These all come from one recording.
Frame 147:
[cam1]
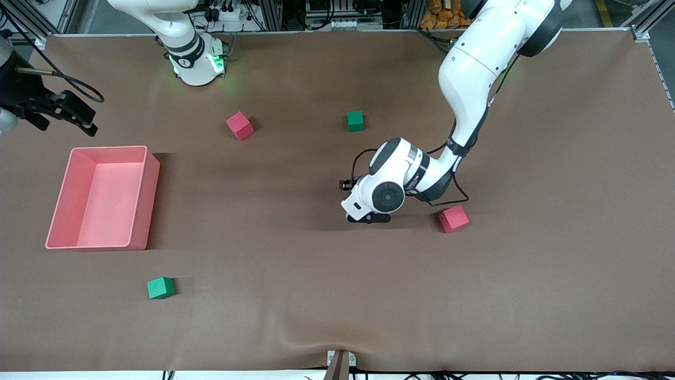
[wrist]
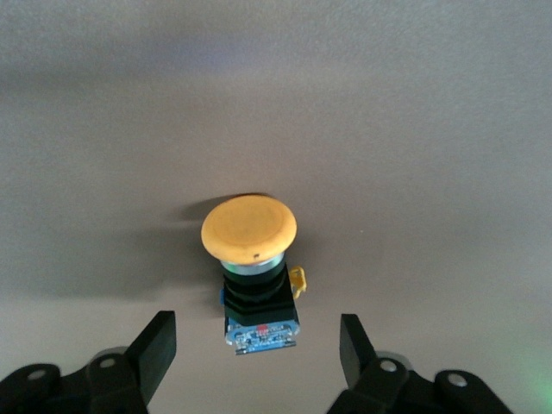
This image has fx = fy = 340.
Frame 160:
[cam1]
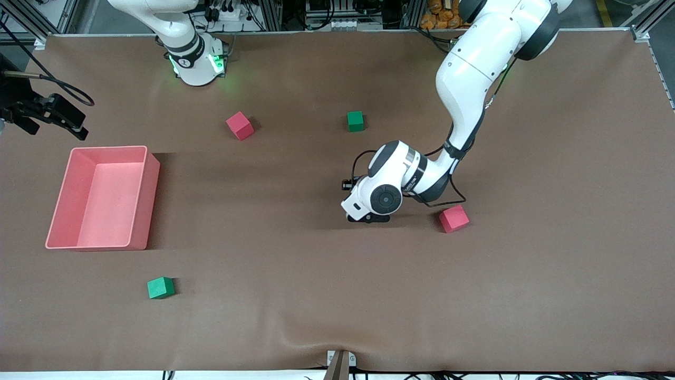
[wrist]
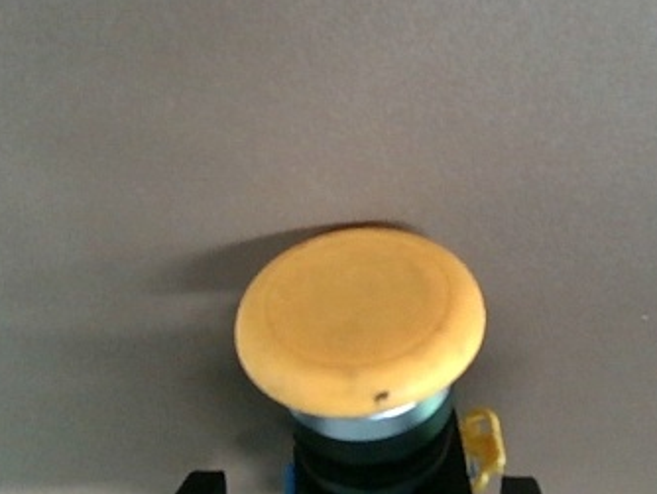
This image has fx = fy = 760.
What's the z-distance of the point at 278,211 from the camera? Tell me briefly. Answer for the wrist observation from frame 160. It's roughly 12.9 cm from the lens.
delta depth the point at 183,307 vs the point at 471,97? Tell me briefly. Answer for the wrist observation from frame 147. Around 4.9 cm, I think.
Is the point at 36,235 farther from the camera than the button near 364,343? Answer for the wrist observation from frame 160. Yep
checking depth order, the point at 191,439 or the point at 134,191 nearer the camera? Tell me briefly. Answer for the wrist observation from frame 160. The point at 134,191 sits closer.
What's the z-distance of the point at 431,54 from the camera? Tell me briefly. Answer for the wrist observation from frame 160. Roughly 11.3 cm from the viewpoint.
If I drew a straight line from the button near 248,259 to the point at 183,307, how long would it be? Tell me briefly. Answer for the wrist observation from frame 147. ~8.3 cm
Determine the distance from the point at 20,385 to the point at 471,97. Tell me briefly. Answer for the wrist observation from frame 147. It's about 18.6 cm.
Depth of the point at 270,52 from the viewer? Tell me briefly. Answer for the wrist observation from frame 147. The depth is 11.7 cm.
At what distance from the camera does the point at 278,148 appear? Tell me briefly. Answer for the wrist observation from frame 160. It's roughly 12.2 cm from the lens.
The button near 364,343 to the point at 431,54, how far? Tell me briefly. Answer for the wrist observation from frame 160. Best guess: 4.4 cm.
